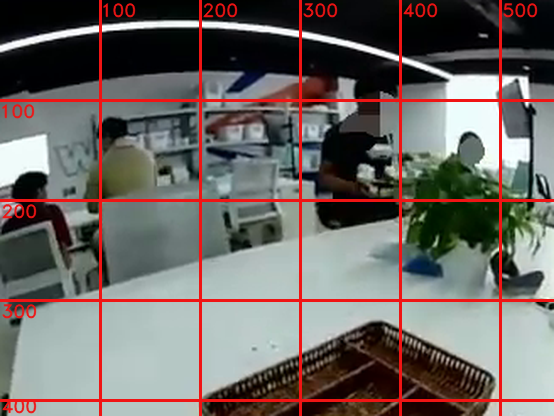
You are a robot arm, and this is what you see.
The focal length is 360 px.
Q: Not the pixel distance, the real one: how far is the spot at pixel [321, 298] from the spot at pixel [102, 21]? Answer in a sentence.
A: The spot at pixel [321, 298] and the spot at pixel [102, 21] are 344 cm apart.
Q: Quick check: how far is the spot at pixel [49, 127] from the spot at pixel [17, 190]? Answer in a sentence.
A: distance from the spot at pixel [49, 127] to the spot at pixel [17, 190] is roughly 278 cm
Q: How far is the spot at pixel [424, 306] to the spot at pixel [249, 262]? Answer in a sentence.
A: The spot at pixel [249, 262] lies at a distance from the spot at pixel [424, 306] of about 56 cm.
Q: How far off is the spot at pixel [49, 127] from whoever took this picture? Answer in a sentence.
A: Seen from the camera, the spot at pixel [49, 127] lies at a depth of 385 cm.
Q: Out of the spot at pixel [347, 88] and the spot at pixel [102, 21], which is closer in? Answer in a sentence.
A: Checking the spot at pixel [347, 88] against the spot at pixel [102, 21], the one with less depth is the spot at pixel [102, 21].
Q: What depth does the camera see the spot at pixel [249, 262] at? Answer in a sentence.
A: The distance from the camera to the spot at pixel [249, 262] is 111 cm.
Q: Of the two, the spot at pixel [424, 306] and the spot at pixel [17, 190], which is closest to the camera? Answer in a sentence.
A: Comparing the spot at pixel [424, 306] and the spot at pixel [17, 190], the smaller distance from the camera belongs to the spot at pixel [424, 306].
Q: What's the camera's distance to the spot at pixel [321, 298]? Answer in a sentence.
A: Judging by eye, the spot at pixel [321, 298] is 81 cm from the camera.
